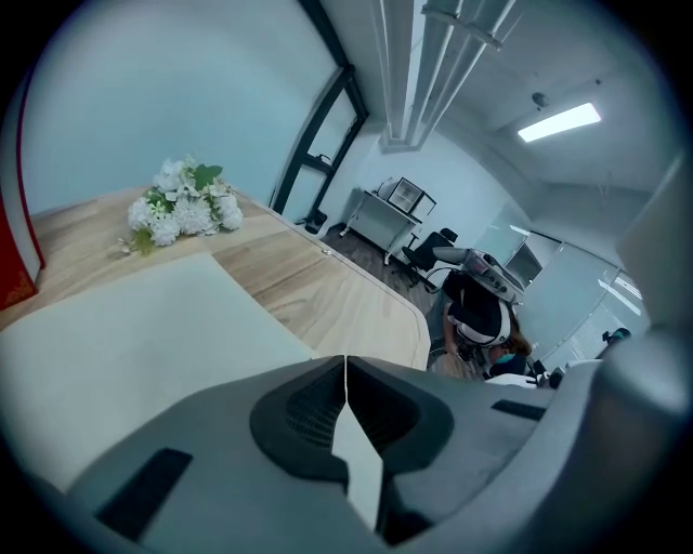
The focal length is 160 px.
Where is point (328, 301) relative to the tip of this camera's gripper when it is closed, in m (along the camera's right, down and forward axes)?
(-0.032, -0.015, 0.151)

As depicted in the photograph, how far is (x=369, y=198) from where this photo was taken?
2645mm

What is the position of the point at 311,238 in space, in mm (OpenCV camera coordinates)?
(-82, -99, 403)

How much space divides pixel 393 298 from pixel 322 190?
83.12 inches

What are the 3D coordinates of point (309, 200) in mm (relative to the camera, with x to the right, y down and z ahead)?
(-442, -990, 1961)

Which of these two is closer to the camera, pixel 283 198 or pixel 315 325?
pixel 315 325

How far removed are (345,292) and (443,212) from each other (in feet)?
10.348

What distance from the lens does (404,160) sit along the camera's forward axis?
236.5cm

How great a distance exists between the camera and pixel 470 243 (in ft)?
8.854

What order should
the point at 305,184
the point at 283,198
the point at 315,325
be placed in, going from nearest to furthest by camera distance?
the point at 315,325, the point at 283,198, the point at 305,184

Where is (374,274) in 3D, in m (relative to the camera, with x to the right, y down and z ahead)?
(0.440, -0.050, 2.341)

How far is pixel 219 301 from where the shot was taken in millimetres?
108

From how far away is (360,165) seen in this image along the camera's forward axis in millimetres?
1861

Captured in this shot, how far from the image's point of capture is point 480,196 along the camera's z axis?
228.9 cm

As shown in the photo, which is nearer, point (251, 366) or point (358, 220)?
point (251, 366)

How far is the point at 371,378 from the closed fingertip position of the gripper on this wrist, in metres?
0.034

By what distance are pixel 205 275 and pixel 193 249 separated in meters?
0.129

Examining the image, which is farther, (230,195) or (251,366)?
(230,195)

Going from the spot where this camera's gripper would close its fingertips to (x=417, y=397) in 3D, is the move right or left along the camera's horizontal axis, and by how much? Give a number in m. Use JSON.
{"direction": "right", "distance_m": 0.021}

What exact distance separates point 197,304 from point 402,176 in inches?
125.54

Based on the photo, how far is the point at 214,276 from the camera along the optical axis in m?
0.121

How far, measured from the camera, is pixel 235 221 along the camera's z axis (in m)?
0.248

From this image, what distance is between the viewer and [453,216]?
258.0 centimetres

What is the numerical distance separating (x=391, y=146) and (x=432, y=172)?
0.837 meters

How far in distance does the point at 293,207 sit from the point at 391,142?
2.110m

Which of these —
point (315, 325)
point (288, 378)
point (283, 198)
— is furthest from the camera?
point (283, 198)

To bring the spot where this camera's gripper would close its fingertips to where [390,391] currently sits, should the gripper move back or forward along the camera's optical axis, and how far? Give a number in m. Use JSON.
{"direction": "back", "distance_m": 0.047}
